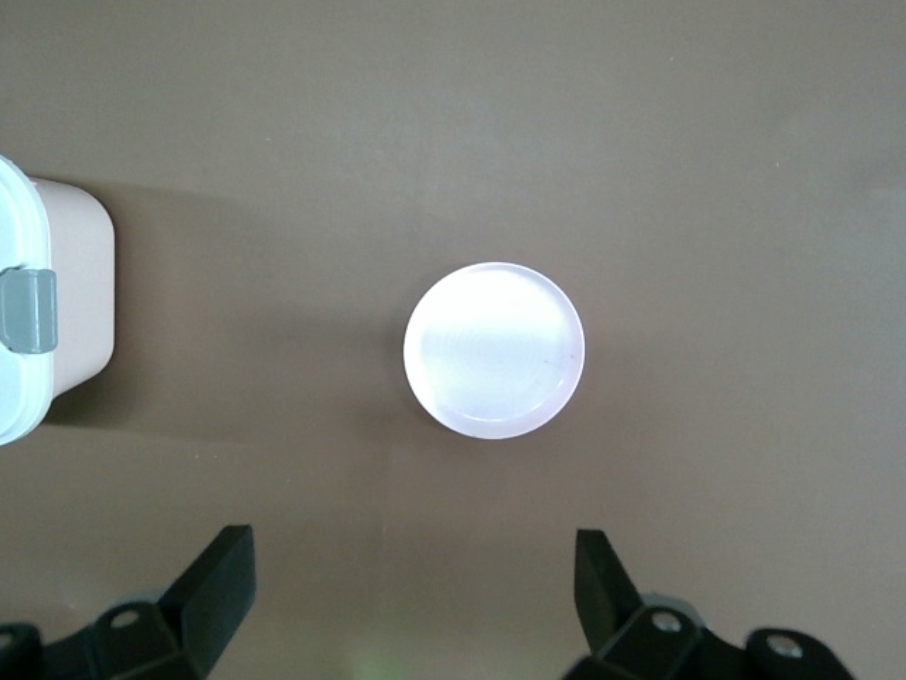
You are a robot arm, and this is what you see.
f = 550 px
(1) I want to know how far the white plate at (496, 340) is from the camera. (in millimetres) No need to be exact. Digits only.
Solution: 574
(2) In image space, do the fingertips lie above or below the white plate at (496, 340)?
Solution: below
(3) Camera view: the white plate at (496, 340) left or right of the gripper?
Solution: right
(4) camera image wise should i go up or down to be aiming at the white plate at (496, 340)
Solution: up
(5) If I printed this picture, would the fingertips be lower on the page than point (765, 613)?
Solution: no
